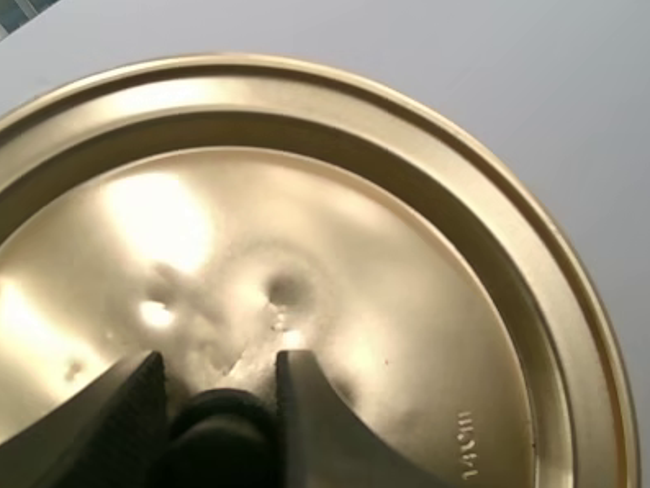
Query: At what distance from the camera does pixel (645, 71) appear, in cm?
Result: 49.6
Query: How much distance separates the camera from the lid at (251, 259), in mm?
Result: 161
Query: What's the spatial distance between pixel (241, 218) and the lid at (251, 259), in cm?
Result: 1.1
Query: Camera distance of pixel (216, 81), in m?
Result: 0.162
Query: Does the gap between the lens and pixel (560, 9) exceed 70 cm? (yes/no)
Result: no
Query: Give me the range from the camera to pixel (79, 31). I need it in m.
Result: 0.398
